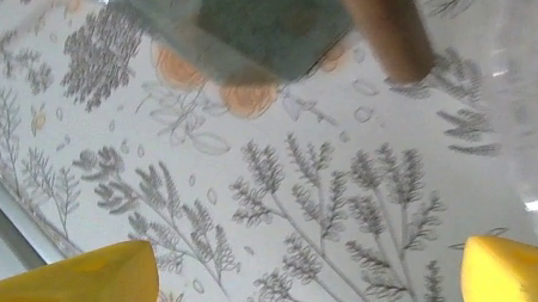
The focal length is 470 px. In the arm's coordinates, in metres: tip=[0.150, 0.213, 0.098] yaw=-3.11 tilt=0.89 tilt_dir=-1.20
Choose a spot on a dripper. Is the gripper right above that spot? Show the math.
Dripper: pixel (242, 0)
Going straight down, the gripper lands at: (398, 263)
Gap right in the image: about -0.031 m
Gap up in the image: about 0.082 m
Image right, in the arm's axes = (cos(yaw), sin(yaw)) = (cos(-3.11), sin(-3.11)) = (-1.000, -0.032)
Image up, in the arm's axes = (-sin(yaw), cos(yaw)) = (0.032, -1.000)
Move = gap right * image right + gap up * image up = -0.031 * (-1.000, -0.032) + 0.082 * (0.032, -1.000) = (0.034, -0.081) m
Target = tip + move = (0.150, 0.213) + (0.034, -0.081) = (0.184, 0.132) m
Distance to move = sqrt(0.034^2 + (-0.081)^2) = 0.088 m
Lined up (within 0.02 m)? 0.088 >= 0.02, so no
